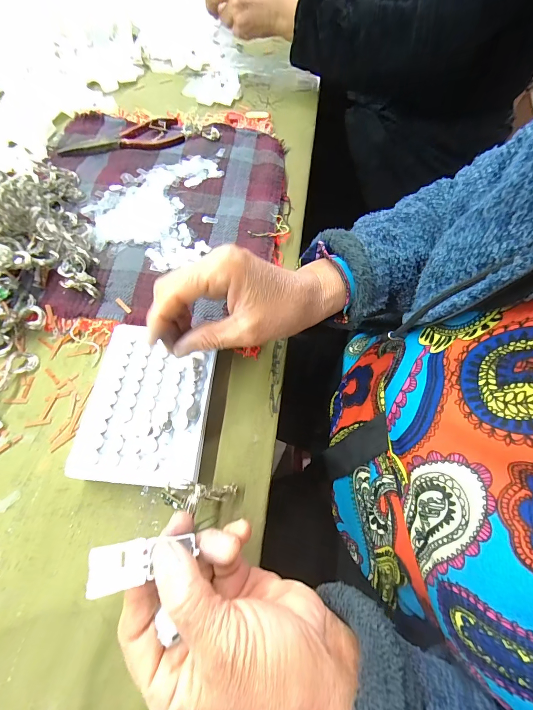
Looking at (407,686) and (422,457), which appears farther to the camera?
(422,457)

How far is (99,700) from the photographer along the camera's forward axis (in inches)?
7.64

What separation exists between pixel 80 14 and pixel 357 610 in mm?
869

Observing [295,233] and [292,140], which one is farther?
[292,140]

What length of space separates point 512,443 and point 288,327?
0.149 metres

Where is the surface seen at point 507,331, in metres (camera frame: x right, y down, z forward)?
(0.135, -0.013, 0.177)

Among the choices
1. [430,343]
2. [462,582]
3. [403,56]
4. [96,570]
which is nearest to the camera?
[96,570]

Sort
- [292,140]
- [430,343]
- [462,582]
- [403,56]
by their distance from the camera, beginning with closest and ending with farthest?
[462,582] → [430,343] → [292,140] → [403,56]

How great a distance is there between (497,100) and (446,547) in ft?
2.759

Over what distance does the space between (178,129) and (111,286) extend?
0.268 metres

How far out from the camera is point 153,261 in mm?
327

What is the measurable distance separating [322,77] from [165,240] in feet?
1.418

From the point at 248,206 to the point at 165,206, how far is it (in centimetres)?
9.6

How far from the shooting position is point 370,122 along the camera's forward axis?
684mm

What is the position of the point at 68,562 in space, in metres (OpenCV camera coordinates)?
(-0.142, 0.149, 0.228)

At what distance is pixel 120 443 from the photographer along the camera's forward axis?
0.797 feet

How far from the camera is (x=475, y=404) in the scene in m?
0.197

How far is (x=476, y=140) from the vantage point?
714 mm

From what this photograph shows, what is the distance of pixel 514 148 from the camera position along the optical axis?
0.223 meters

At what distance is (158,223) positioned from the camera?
0.349m

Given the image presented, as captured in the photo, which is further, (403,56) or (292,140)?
(403,56)

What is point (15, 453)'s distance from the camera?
0.262m

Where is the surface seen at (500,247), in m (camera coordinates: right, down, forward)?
(0.138, -0.064, 0.187)
